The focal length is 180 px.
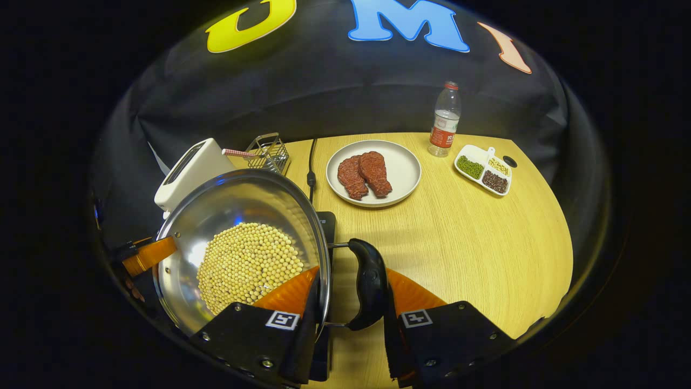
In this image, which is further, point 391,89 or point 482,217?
point 391,89

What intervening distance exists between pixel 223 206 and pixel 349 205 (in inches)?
9.34

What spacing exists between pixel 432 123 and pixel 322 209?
0.455 metres

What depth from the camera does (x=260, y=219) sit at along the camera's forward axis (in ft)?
0.717

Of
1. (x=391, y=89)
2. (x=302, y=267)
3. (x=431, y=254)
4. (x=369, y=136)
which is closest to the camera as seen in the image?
(x=302, y=267)

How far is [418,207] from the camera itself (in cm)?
32.5

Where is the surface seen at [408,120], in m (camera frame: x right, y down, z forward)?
(0.195, -0.276, 0.466)

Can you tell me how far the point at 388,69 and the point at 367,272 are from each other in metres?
0.511

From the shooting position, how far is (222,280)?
0.162 meters

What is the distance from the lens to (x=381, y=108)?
44.3 cm

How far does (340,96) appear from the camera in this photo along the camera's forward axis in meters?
0.415

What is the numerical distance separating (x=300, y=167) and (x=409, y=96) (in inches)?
15.46

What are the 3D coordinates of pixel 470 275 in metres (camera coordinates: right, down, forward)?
(0.213, 0.150, 0.212)

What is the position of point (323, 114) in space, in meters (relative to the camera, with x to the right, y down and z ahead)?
(-0.071, -0.289, 0.464)

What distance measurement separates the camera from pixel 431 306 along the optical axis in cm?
7.0

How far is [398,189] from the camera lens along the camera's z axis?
353mm

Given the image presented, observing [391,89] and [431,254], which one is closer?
[431,254]

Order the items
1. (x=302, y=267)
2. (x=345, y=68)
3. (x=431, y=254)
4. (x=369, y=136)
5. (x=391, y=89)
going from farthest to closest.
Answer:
(x=369, y=136) → (x=391, y=89) → (x=345, y=68) → (x=431, y=254) → (x=302, y=267)

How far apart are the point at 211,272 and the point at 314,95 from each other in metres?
0.523

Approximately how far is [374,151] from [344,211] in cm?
20.7

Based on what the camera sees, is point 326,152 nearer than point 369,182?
No

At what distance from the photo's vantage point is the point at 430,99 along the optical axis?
15.36 inches

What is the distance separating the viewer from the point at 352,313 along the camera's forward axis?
21.1cm
